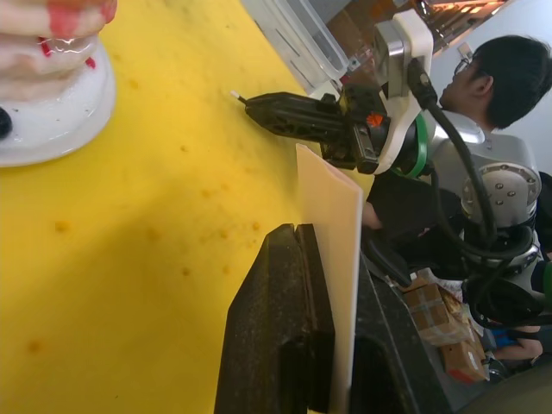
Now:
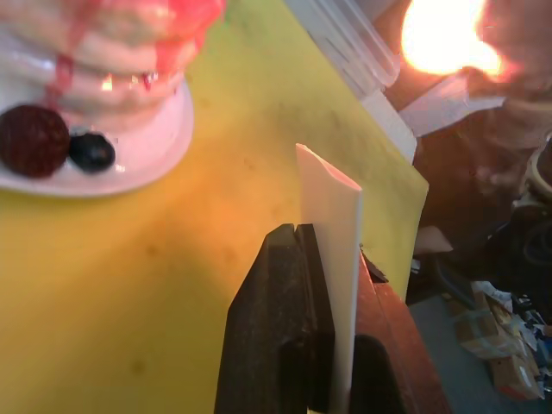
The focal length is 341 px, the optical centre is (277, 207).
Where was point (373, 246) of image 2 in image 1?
hidden
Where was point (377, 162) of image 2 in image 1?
hidden
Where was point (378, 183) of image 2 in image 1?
hidden
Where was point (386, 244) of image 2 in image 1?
hidden
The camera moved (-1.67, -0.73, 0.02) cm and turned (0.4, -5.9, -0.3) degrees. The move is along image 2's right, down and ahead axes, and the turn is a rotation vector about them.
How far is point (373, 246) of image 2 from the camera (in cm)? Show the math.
Same point in image 1: hidden, so can't triangulate
Estimated depth ≈ 22.3 cm
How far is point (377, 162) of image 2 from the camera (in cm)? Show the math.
Same point in image 1: hidden, so can't triangulate
Estimated depth ≈ 30.9 cm
